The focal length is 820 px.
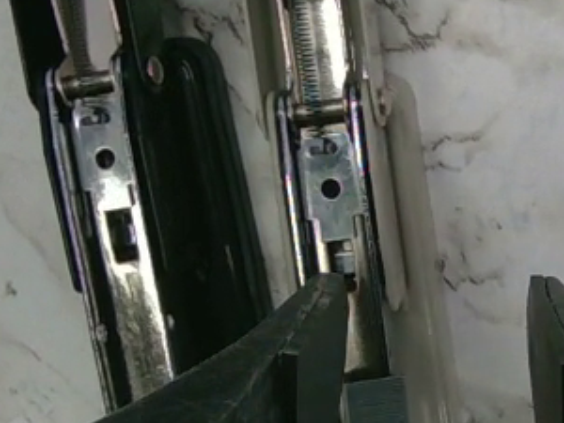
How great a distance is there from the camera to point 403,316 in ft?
0.567

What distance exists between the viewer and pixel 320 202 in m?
0.165

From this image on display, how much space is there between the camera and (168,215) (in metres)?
0.175

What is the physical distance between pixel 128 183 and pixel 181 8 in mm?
47

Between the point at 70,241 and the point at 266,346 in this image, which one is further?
the point at 70,241

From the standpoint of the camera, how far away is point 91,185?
0.575ft

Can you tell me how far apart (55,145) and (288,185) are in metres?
0.046

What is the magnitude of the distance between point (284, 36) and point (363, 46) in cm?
1.6

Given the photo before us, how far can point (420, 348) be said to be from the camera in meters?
0.179

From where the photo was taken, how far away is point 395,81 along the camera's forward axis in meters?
0.180

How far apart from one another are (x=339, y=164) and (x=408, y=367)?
4.7cm

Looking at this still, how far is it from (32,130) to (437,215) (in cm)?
9.7

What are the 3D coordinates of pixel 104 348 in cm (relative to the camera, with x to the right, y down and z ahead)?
(-3.5, 2.8, 17.8)

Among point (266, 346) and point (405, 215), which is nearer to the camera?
point (266, 346)

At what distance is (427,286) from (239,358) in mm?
82

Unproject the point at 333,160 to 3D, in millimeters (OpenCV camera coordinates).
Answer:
(11, -10, 163)

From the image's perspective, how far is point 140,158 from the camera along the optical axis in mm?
170

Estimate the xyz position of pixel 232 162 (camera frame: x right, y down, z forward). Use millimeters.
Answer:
(-10, -11, 192)

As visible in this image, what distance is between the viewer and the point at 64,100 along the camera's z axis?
174 millimetres

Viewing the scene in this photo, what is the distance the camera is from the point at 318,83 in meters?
0.163
